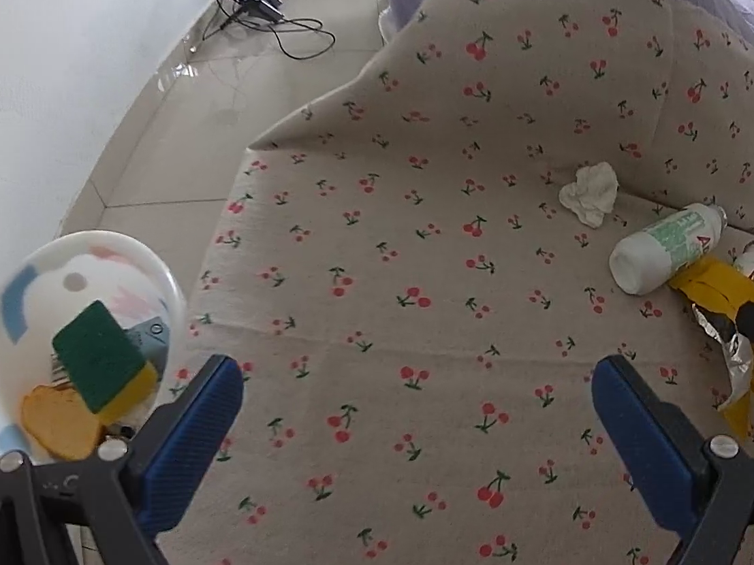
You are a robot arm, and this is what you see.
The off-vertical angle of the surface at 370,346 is 90 degrees.
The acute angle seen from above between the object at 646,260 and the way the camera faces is 65 degrees.
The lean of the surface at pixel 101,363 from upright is 87 degrees.
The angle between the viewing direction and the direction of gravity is 33 degrees.
